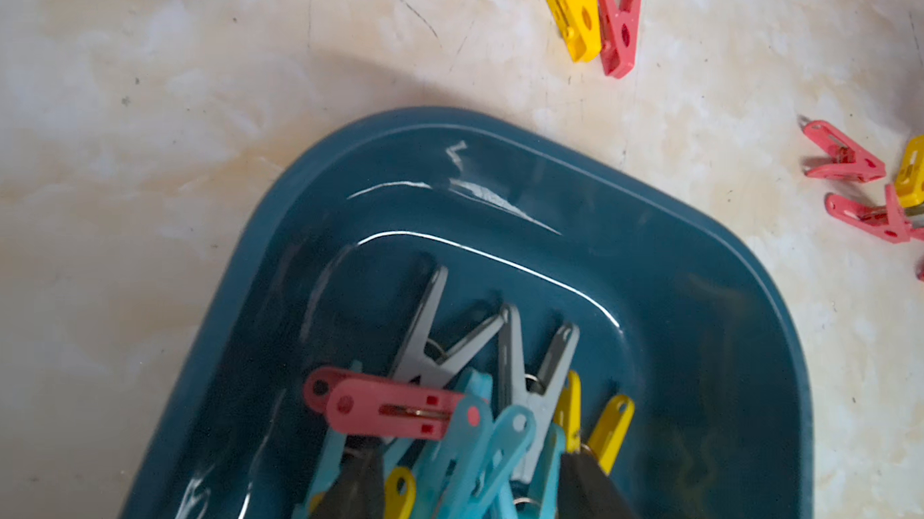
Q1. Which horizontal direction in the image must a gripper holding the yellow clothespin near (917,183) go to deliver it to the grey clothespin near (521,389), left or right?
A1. left

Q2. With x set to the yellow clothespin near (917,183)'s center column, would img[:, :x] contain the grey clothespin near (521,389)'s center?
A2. yes

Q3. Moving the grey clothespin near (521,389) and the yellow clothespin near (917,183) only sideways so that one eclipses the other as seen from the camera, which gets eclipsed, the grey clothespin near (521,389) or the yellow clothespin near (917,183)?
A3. the yellow clothespin

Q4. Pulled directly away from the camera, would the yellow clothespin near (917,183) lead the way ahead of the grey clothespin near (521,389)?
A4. yes

